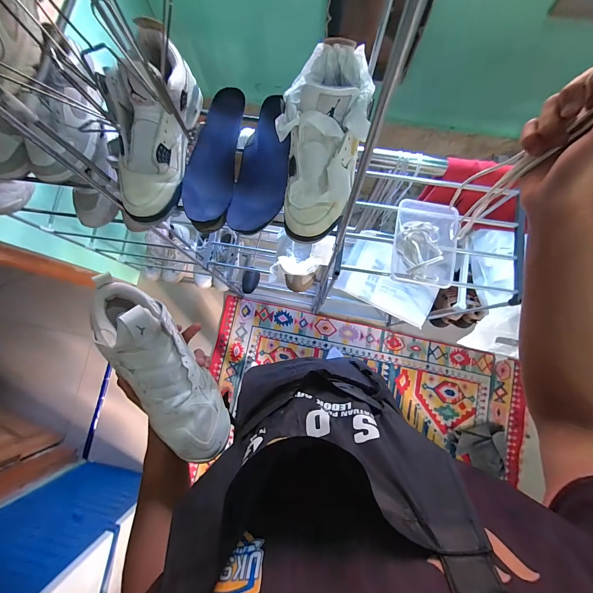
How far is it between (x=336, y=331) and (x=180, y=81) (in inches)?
50.50

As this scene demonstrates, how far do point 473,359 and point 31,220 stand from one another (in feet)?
6.378

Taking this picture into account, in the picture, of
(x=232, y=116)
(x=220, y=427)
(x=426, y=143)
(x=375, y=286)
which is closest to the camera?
(x=220, y=427)

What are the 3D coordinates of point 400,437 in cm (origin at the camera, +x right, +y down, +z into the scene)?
(11.5, 15.6, 30.5)

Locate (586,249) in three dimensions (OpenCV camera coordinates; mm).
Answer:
(295, -48, 282)

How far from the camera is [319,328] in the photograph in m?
1.535

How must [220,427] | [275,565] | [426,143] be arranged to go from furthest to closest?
[426,143] > [220,427] > [275,565]

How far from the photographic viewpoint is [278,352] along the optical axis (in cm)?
153.2

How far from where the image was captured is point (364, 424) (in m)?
0.314

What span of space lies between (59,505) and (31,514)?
0.126m

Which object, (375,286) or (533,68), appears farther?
(533,68)

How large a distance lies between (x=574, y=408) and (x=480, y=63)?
1.839m

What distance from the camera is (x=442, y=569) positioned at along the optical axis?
0.167 metres

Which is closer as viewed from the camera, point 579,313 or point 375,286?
point 579,313

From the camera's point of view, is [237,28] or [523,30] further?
[237,28]

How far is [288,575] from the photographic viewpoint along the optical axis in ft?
0.599

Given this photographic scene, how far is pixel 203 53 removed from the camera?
154.3 centimetres

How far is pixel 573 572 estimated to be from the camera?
0.550ft

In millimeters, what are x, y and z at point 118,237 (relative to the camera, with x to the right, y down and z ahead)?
(-765, -251, 1199)

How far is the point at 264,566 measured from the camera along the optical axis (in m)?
0.190

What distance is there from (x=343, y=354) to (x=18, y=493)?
61.80 inches

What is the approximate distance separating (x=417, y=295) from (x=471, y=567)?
958mm

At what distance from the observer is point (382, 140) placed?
6.636 ft
